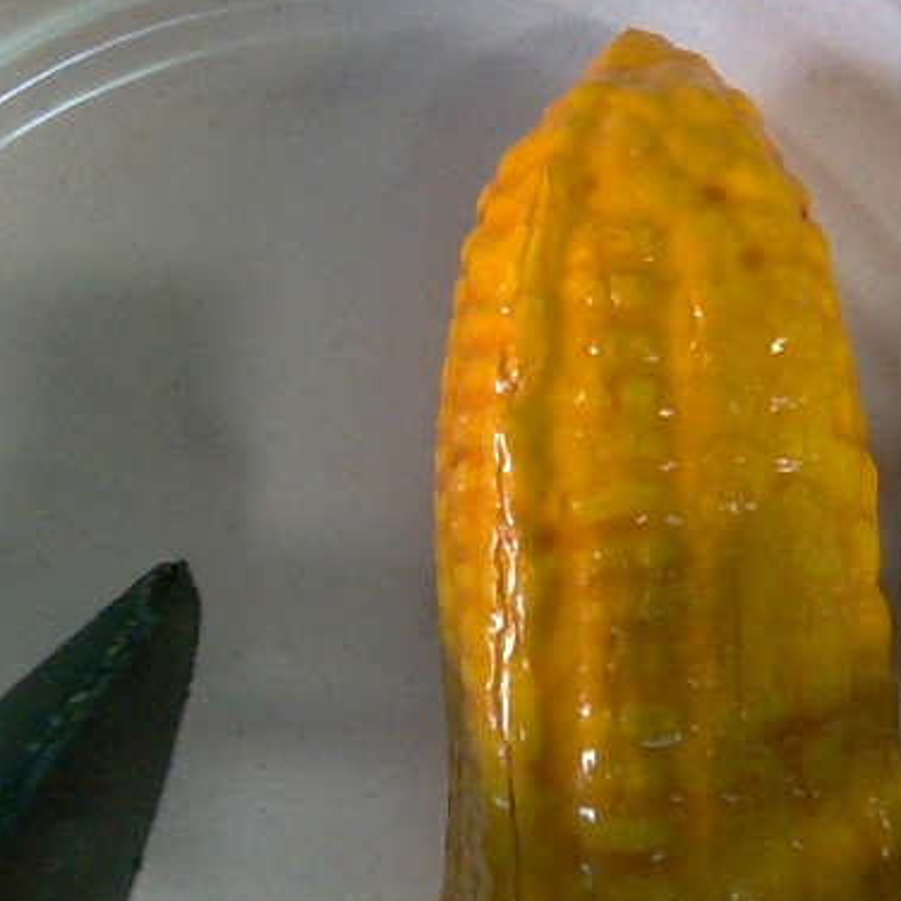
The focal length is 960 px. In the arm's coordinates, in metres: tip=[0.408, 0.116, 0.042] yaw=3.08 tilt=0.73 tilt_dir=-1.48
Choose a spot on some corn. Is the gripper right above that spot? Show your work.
Corn: at (662, 502)
Spot straight below the gripper: (533, 582)
Gap right in the picture ~ 0.012 m
Gap up in the picture ~ 0.007 m
Picture right, in the arm's axes = (cos(yaw), sin(yaw)) = (cos(3.08), sin(3.08)) = (-0.998, 0.062)
Picture up, in the arm's axes = (-sin(yaw), cos(yaw)) = (-0.062, -0.998)
Move = gap right * picture right + gap up * picture up = 0.012 * (-0.998, 0.062) + 0.007 * (-0.062, -0.998) = (-0.012, -0.006) m
Target = tip + move = (0.408, 0.116) + (-0.012, -0.006) = (0.396, 0.110) m
Length of the move = sqrt((-0.012)**2 + (-0.006)**2) = 0.013 m
Lined up (within 0.02 m)? 0.013 < 0.02, so yes
